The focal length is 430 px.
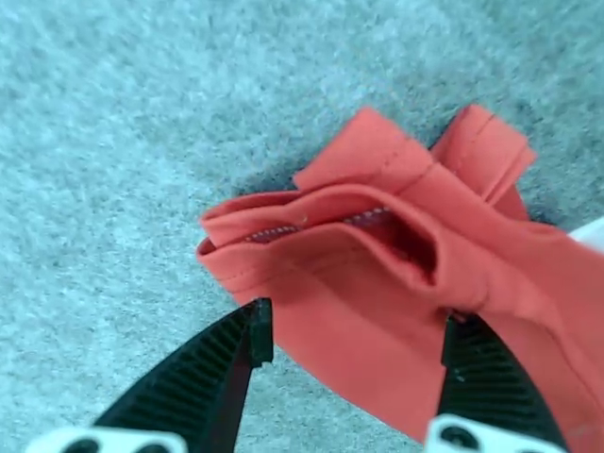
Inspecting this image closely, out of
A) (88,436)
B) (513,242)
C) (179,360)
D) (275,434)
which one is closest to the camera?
(88,436)

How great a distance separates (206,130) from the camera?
0.118m

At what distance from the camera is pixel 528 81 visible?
11.0 cm

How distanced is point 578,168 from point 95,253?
0.152m

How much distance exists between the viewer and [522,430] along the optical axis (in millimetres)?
77

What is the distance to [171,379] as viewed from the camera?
92mm

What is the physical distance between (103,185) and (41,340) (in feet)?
0.282

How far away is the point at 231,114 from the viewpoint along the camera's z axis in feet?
0.377

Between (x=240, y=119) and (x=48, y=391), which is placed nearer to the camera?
(x=240, y=119)

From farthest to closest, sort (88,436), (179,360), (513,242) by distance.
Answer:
(513,242) → (179,360) → (88,436)

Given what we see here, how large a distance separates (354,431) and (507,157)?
5.39 inches

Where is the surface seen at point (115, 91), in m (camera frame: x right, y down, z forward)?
(-0.045, -0.034, 0.111)

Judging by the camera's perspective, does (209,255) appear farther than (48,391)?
No

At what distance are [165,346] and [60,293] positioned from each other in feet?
0.149

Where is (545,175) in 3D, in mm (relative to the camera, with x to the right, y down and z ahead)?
(74, -14, 126)

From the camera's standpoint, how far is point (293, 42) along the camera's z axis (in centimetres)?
10.4

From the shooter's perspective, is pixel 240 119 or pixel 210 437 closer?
pixel 210 437

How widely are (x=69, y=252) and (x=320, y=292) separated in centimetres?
8.5

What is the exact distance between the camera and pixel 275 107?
114mm

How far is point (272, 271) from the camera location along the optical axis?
0.129 meters

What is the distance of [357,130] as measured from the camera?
0.111 m

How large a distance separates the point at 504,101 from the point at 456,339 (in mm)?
62

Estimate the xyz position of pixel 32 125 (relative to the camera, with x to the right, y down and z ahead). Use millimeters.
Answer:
(-70, -27, 116)
